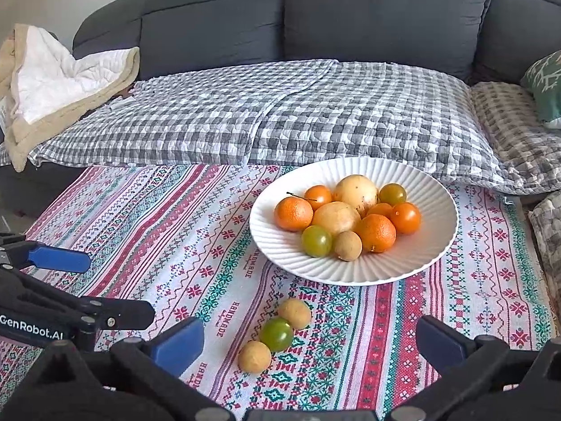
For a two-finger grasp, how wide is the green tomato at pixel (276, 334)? 2.6 cm
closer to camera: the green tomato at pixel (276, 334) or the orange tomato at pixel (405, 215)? the green tomato
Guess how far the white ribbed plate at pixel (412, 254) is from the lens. 29.3 cm
